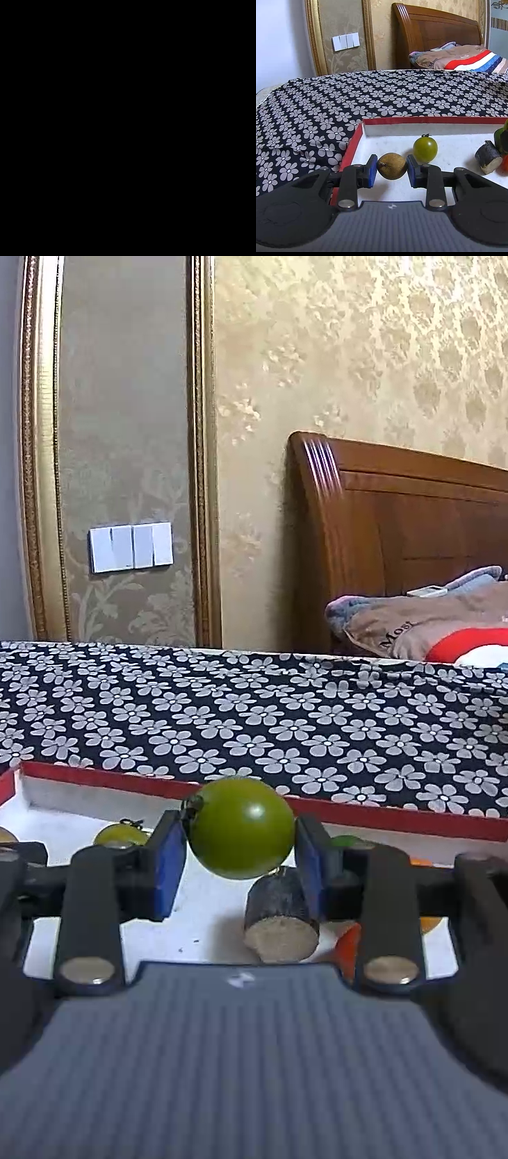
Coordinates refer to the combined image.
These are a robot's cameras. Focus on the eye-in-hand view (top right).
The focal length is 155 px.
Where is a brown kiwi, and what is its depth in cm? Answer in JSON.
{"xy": [392, 166], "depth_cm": 13.8}
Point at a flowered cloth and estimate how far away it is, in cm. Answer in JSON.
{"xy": [373, 95], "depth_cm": 39.4}
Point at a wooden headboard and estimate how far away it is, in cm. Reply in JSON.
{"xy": [434, 35], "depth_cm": 121.3}
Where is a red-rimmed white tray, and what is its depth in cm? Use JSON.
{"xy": [434, 120], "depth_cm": 23.8}
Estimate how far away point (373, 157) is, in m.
0.141
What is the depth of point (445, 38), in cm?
131.8
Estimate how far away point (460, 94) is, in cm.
37.8
